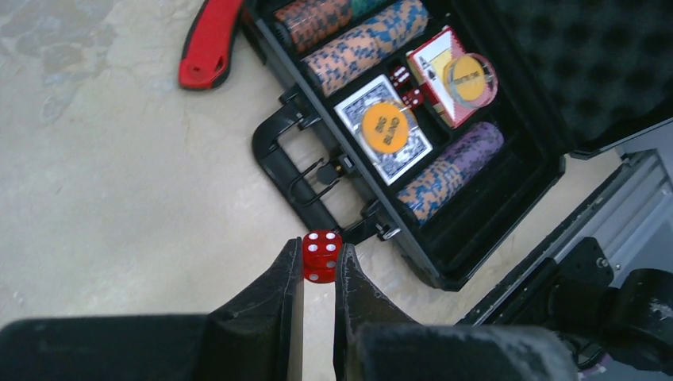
- Estimate how far from the lens point x=177, y=309 is. (Unit: centimeters)
- Approximately 28.1cm.
- quick q: point x=316, y=155 under 20cm from the cam? Answer yes or no.
- No.
- Which sits closer to the camera, point x=198, y=180 or point x=598, y=70, in this frame?
- Point x=198, y=180.
- Which is closer: point x=648, y=245, point x=554, y=76?
- Point x=554, y=76.
